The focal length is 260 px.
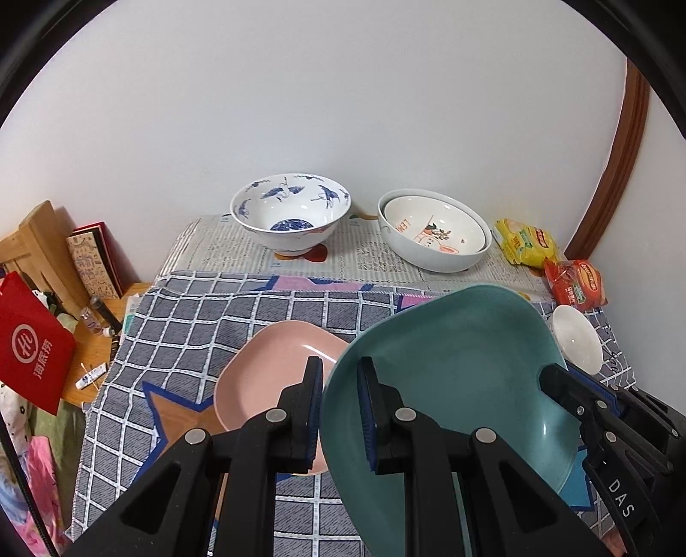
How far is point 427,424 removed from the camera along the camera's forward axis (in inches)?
2.88

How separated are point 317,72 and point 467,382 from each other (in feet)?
1.498

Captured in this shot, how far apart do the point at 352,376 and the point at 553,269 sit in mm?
481

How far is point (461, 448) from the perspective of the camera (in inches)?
2.57

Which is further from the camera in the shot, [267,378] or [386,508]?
[267,378]

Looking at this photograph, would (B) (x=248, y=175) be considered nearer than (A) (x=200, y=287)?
No

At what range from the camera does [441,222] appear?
0.466 m

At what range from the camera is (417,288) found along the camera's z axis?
36.3cm

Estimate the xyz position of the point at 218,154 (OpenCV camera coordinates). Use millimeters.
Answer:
(-221, -264, 396)

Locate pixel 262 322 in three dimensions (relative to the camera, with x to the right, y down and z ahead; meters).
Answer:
(-0.090, 0.029, 0.304)

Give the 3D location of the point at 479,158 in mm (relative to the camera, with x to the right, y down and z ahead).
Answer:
(275, -275, 412)

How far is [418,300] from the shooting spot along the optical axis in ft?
1.150

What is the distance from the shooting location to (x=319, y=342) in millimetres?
278

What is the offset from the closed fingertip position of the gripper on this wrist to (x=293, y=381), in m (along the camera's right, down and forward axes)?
(-0.047, 0.053, 0.137)

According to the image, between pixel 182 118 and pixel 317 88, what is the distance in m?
0.247

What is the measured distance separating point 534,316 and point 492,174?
453 mm

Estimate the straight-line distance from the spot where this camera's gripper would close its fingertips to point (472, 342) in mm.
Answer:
80

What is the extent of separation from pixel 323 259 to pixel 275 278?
87 millimetres

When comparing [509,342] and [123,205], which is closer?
[509,342]

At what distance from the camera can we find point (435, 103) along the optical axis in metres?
0.342

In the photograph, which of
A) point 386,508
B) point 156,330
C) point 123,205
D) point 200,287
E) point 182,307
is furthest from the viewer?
point 123,205

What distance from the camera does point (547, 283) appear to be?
42.2 centimetres

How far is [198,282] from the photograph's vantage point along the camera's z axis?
0.353 m

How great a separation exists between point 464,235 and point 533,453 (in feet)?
1.326

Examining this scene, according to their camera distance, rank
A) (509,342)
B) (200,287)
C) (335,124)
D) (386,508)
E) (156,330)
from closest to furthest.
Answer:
(386,508), (509,342), (156,330), (200,287), (335,124)

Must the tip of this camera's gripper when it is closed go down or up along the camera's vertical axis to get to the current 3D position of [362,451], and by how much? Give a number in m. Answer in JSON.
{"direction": "down", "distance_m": 0.037}

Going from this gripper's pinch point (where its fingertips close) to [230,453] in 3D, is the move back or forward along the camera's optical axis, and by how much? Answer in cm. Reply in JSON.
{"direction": "back", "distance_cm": 6.6}
